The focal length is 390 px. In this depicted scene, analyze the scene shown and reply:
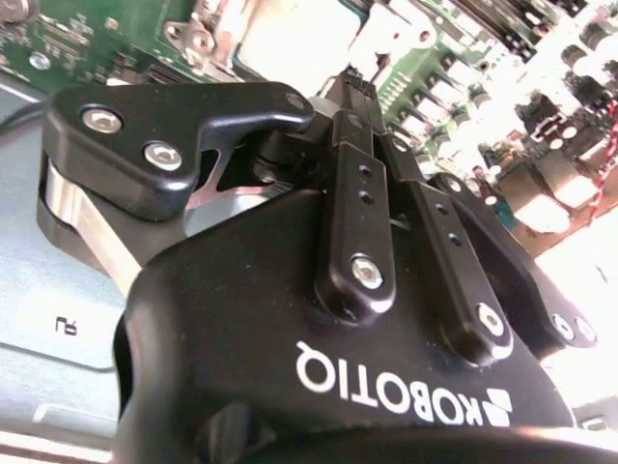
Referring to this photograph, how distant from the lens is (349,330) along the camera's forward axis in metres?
0.060

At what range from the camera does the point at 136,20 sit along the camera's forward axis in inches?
6.56

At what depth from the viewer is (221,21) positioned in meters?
0.159

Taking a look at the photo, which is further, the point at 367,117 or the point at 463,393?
the point at 367,117

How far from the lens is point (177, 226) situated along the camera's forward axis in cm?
7.2

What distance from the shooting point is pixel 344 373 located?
5.4 centimetres

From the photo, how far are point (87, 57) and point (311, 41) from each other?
4.20 inches

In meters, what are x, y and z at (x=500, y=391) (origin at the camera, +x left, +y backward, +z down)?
(-0.033, -0.064, 0.027)

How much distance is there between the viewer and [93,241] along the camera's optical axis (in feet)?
0.233

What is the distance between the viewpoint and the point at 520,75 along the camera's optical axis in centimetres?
17.6

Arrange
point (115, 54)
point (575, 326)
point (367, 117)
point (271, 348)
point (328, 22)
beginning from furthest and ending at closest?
point (115, 54) → point (328, 22) → point (367, 117) → point (575, 326) → point (271, 348)

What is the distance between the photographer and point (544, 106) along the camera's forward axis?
0.183 metres

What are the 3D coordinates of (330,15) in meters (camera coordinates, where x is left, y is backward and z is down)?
(-0.009, -0.155, -0.087)

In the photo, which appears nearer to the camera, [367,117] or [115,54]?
[367,117]

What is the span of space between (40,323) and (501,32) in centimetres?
21.0

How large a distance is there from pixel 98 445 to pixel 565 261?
8.59 inches

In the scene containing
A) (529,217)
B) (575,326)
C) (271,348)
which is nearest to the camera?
(271,348)

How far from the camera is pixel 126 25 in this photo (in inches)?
6.63

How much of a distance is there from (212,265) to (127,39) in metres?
0.161

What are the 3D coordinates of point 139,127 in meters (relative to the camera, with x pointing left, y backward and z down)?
(0.032, -0.072, -0.020)

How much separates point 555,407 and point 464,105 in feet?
0.507

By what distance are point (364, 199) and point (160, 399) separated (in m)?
0.055

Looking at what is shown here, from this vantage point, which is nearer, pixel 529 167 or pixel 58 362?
pixel 58 362
